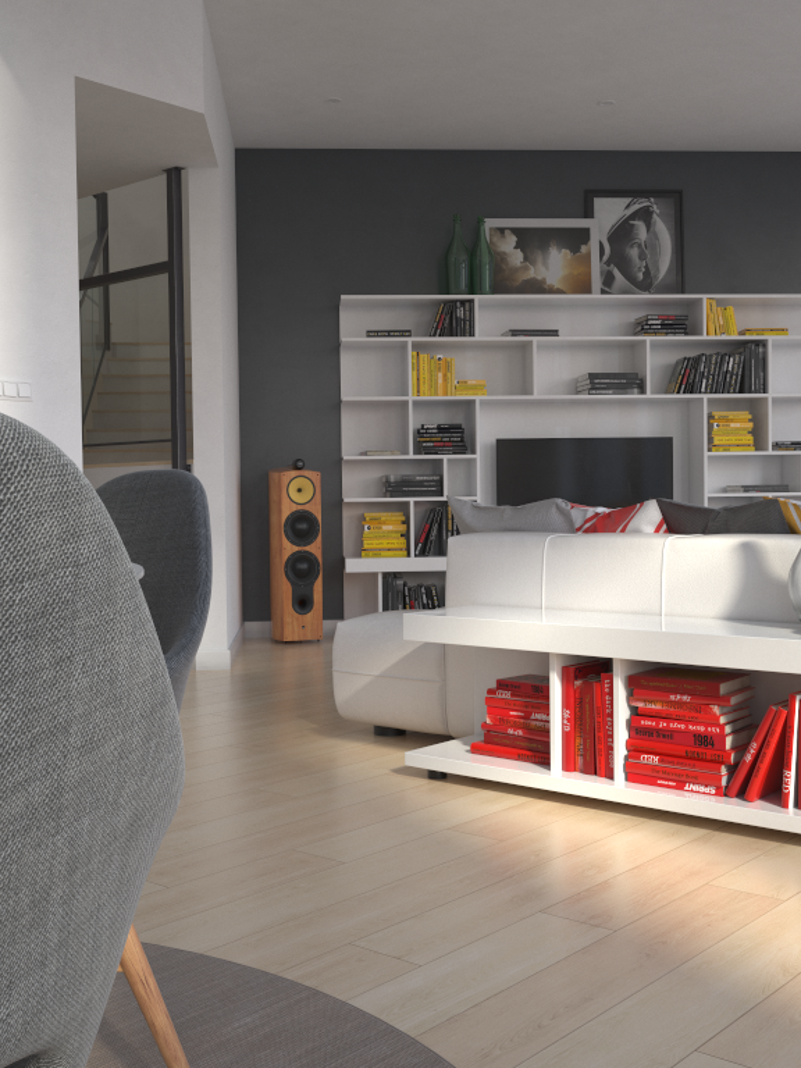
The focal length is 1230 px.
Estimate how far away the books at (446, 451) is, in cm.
748.5
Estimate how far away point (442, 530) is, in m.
7.499
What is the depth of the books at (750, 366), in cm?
763.6
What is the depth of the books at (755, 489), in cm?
765.0
